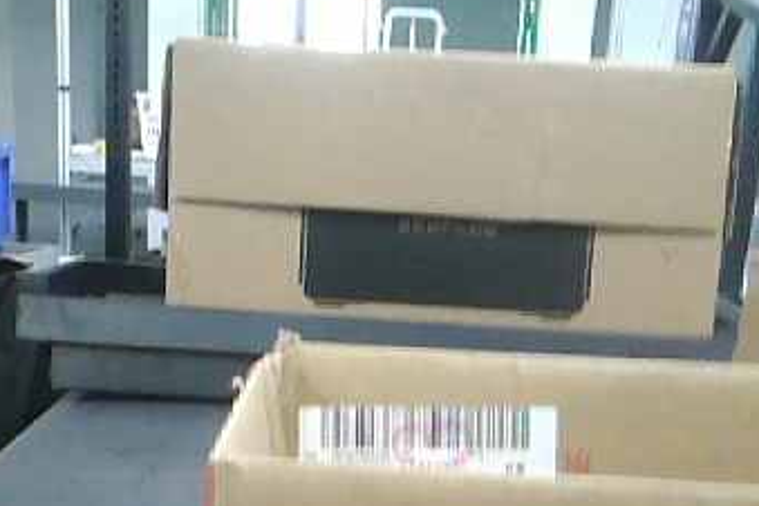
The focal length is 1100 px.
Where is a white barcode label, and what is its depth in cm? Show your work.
Location: (410, 437)
Endpoints: (298, 441), (556, 441)
Apparent size = 556 − 298 = 258 px
Actual size ≈ 9.0 cm
Depth = focal length × actual size / apparent size = 1100 × 9.0 / 258 = 38.4 cm
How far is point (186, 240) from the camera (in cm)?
90.2
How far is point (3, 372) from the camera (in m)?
1.011
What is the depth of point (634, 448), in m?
0.390
